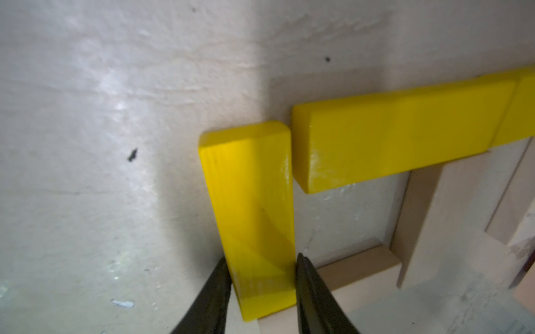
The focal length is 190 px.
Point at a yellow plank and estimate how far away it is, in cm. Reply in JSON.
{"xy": [252, 202], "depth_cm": 6.8}
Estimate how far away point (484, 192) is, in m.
0.128
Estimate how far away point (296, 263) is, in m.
0.094
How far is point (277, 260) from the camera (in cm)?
8.2
